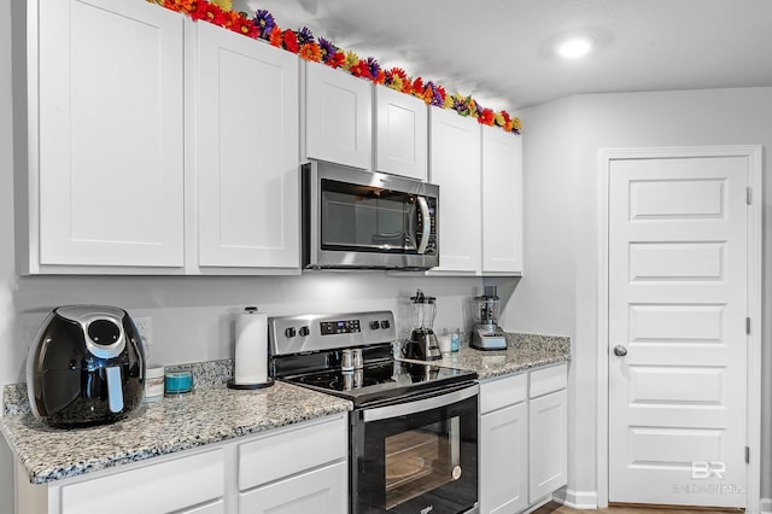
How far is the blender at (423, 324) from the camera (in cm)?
290.5
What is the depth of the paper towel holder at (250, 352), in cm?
209.6
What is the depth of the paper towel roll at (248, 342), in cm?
208.6
